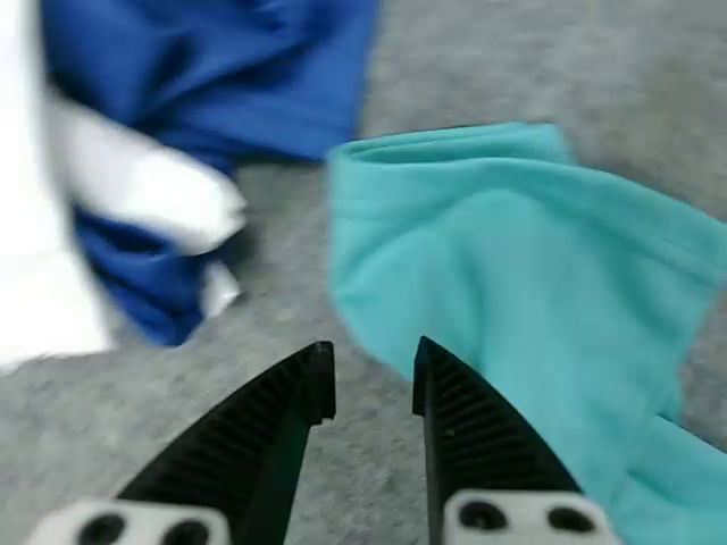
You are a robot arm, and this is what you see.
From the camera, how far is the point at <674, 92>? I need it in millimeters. ~171 mm
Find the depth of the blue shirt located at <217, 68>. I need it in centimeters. ~14.0 cm
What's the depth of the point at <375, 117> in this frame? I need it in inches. ~6.8 in
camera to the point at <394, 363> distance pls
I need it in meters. ~0.207 m
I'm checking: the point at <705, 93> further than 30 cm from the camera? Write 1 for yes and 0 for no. 0
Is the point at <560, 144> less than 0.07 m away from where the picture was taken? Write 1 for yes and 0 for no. 0
